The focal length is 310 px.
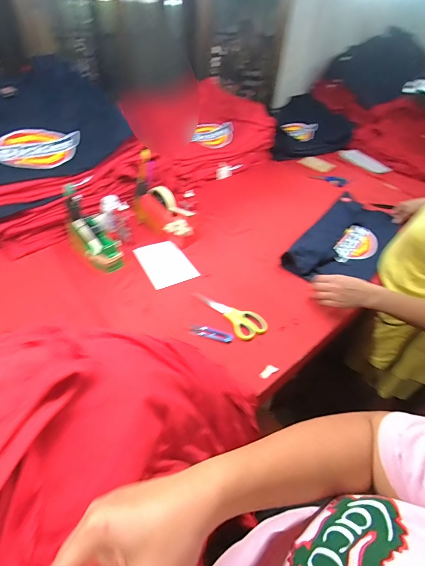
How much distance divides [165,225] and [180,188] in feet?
0.882

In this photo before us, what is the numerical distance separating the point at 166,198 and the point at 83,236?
0.244m

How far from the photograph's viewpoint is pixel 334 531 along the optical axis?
10.59 inches

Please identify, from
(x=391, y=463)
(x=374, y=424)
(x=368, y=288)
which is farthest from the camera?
(x=368, y=288)

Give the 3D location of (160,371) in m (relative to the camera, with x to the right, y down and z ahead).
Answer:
(-0.072, 0.123, 0.429)

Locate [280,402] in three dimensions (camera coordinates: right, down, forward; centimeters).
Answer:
(27.4, 48.6, 126.3)

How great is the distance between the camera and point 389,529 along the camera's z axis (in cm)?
24.5

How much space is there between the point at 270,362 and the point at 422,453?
373mm

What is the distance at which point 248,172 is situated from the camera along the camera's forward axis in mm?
1278

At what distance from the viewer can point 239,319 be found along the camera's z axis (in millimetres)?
709

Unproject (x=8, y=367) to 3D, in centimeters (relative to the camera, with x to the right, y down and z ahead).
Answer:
(-21.1, 8.8, 32.3)

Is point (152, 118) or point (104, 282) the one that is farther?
point (152, 118)

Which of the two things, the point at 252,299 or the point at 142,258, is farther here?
the point at 142,258

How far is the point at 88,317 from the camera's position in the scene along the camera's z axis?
2.251ft

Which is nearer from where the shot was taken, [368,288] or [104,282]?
[368,288]

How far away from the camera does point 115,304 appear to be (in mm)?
721

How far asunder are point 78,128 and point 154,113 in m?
0.238

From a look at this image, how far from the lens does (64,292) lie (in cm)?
74.8

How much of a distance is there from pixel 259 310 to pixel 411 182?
3.557ft

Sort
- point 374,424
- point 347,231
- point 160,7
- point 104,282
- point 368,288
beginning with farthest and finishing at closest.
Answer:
1. point 160,7
2. point 347,231
3. point 104,282
4. point 368,288
5. point 374,424

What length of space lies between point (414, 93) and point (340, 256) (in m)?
0.430

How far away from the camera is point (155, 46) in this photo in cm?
161.8

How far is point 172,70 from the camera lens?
1.751m
